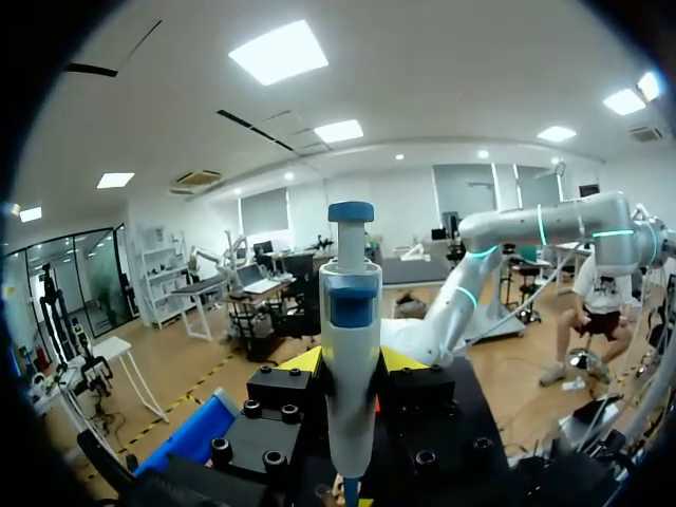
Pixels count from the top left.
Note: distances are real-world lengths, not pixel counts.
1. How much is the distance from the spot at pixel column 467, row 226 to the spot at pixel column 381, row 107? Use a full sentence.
The segment joining the spot at pixel column 467, row 226 and the spot at pixel column 381, row 107 has a length of 2.37 m.
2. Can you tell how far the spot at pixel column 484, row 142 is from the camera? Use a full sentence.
From the lens, the spot at pixel column 484, row 142 is about 2.94 m away.
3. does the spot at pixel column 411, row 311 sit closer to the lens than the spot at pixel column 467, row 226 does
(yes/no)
No
